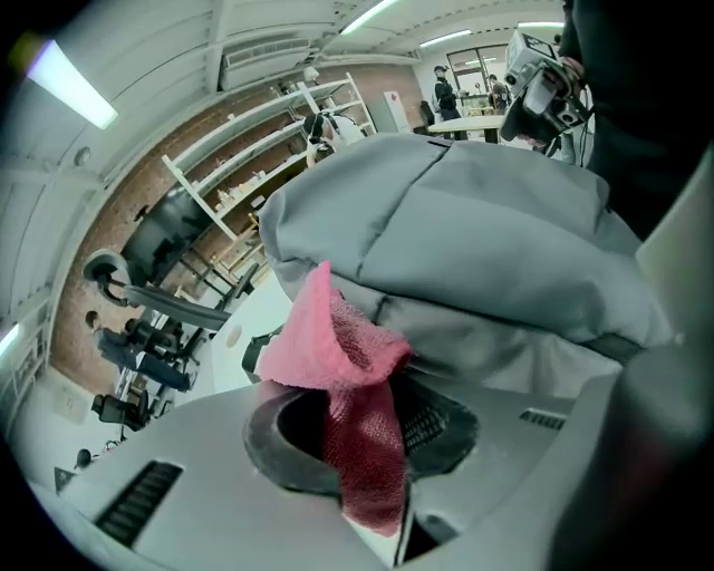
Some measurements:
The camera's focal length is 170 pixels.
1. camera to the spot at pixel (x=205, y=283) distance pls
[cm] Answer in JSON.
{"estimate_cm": 200.0}
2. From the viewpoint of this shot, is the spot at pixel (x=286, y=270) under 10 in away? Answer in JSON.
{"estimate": true}
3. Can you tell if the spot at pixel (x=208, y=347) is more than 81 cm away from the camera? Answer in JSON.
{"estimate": true}
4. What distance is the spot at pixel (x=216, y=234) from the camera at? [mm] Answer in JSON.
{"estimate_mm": 2088}
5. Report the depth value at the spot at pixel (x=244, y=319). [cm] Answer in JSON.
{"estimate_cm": 35.5}
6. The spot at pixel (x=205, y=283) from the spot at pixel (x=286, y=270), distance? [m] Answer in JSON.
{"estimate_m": 2.847}
